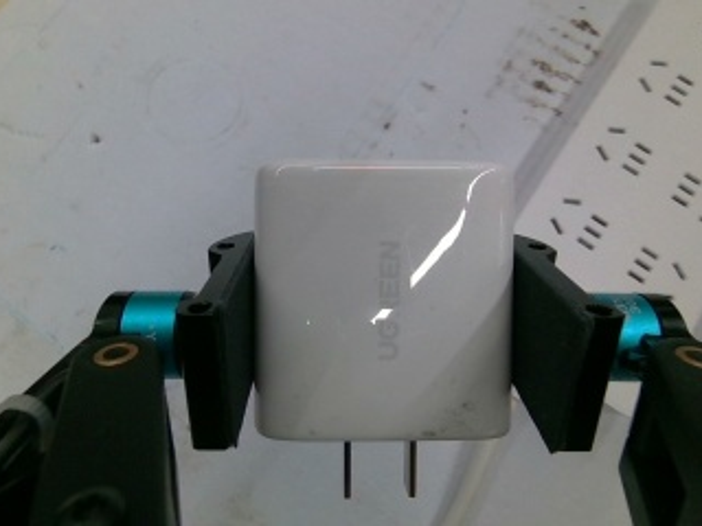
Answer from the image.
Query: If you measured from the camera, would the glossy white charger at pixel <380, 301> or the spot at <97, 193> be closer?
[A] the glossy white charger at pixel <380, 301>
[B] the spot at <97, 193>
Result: [A]
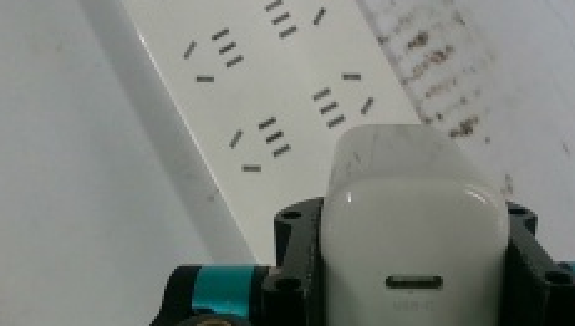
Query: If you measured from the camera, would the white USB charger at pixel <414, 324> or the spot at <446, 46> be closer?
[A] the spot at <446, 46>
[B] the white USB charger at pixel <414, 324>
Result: [B]
